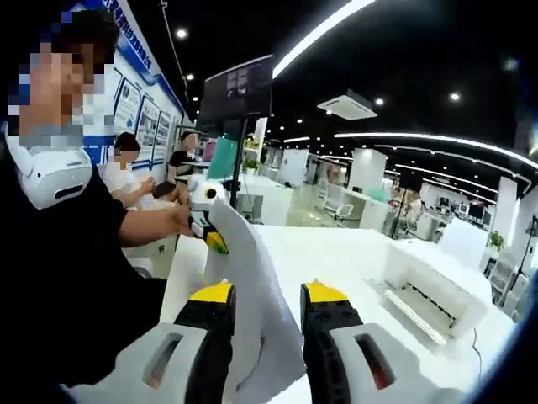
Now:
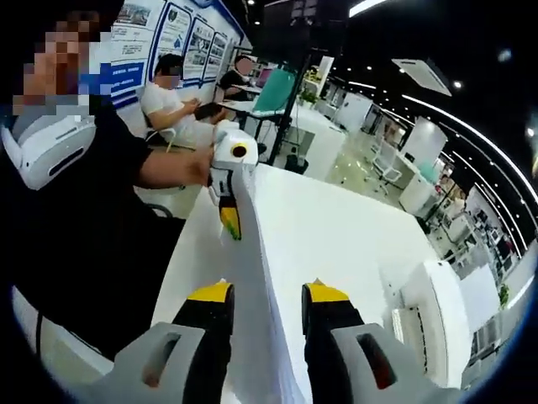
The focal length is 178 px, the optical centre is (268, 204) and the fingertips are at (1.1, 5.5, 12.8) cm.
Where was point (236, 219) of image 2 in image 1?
[221, 239]
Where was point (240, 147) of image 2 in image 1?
[211, 190]
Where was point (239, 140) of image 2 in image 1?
[210, 184]
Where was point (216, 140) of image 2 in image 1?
[190, 189]
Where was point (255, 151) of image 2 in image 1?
[223, 193]
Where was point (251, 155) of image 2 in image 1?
[221, 195]
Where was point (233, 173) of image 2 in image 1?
[209, 211]
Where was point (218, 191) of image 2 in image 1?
[200, 223]
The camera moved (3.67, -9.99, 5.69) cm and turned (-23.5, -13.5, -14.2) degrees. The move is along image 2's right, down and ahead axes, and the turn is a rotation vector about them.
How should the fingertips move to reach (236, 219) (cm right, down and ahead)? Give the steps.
Same point in image 1: (221, 239)
Lens distortion: small
Without the rotation = (221, 239) rotated by (23.5, 13.5, 14.2) degrees = (266, 158)
Disparity in y = 158 − 219 = -61 px
Pixels from centre = 158 − 204 = -46 px
Depth = (focal length × move down − pixels from centre × move ahead) / disparity = (178 × (-9.99) − (-46) × 5.69) / (-61) = (-1778.22 − (-261.74)) / (-61) = -1516.48 / (-61) = 24.9 cm
Right of the camera = (x − centre x) × depth / focal length = (236 − 268) × 24.9 / 178 = -4.5 cm
Down from the camera = (y − centre y) × depth / focal length = (219 − 204) × 24.9 / 178 = 2.1 cm
From the fingertips = (right, down, depth) − fingertips = (-4.5, 2.1, 24.9) − (1.1, 5.5, 12.8) = (-5.6, -3.4, 12.1) cm
Between the fingers? no
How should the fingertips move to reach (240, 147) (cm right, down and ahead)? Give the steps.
Same point in image 1: (211, 190)
Lens distortion: small
Without the rotation = (211, 190) rotated by (23.5, 13.5, 14.2) degrees = (265, 102)
Disparity in y = 102 − 147 = -45 px
Pixels from centre = 102 − 204 = -102 px
Depth = (focal length × move down − pixels from centre × move ahead) / disparity = (178 × (-9.99) − (-102) × 5.69) / (-45) = (-1778.22 − (-580.38)) / (-45) = -1197.84 / (-45) = 26.6 cm
Right of the camera ≈ -4.3 cm
Down from the camera ≈ -9.0 cm
From the fingertips = (right, down, depth) − fingertips = (-4.3, -9.0, 26.6) − (1.1, 5.5, 12.8) = (-5.4, -14.5, 13.8) cm
Between the fingers? no
